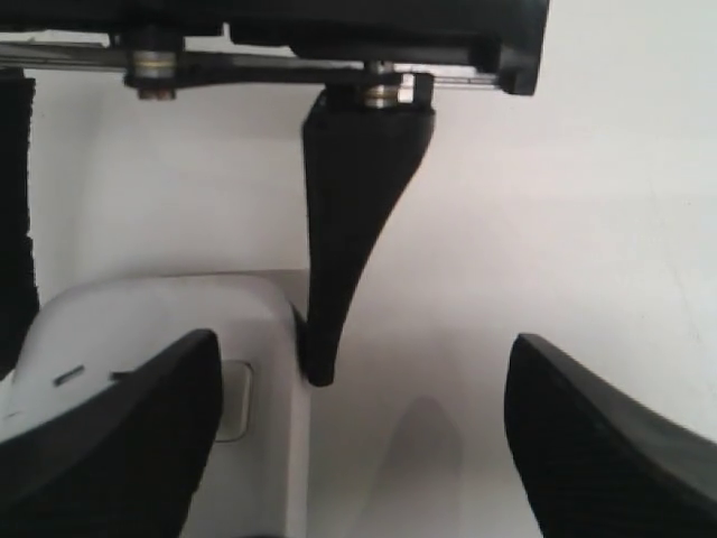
Which is nearer to us in this shot, the spot at (208, 140) or the spot at (217, 302)?
spot at (217, 302)

Which is nearer to us in this shot, the end switch @ (236, 401) or the spot at (389, 157)?
spot at (389, 157)

Which is nearer to us in this shot, the spot at (255, 517) or the spot at (255, 17)?
spot at (255, 17)

Which is nearer to us in this shot, the spot at (532, 498) or the spot at (115, 103)?
spot at (532, 498)

Based on this photo, what's the distance between the spot at (255, 17) and the end switch @ (236, 401)? I need it in m. Just the number.
0.084

